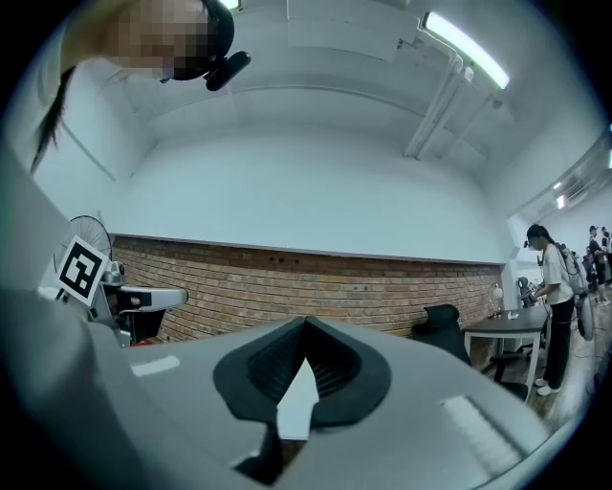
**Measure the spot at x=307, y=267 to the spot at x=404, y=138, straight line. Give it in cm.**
Roughly 238.6 centimetres.

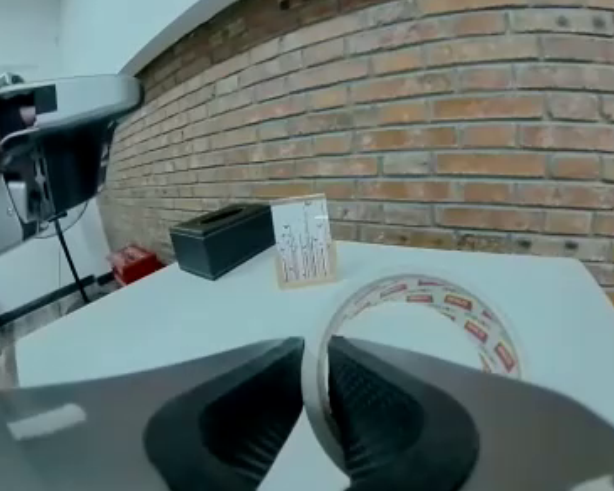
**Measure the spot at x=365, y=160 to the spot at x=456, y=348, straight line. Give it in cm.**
Roughly 47.8 centimetres.

